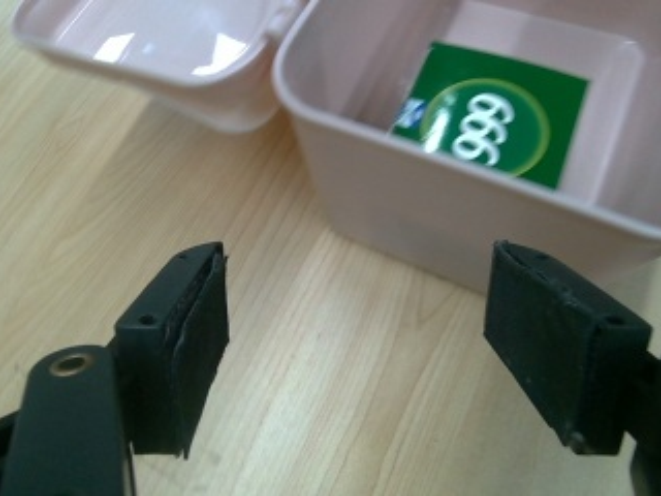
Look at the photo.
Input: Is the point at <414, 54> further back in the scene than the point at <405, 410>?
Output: Yes
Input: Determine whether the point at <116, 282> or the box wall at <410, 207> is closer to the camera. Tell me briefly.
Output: The box wall at <410, 207> sits closer.
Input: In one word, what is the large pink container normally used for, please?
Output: Storage
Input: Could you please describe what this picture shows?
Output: A robot gripper's two black fingers are open above a light wooden surface, with pale pink plastic containers nearby, one of which holds a green packet.
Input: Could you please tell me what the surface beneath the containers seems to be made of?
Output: Light wood or wood laminate
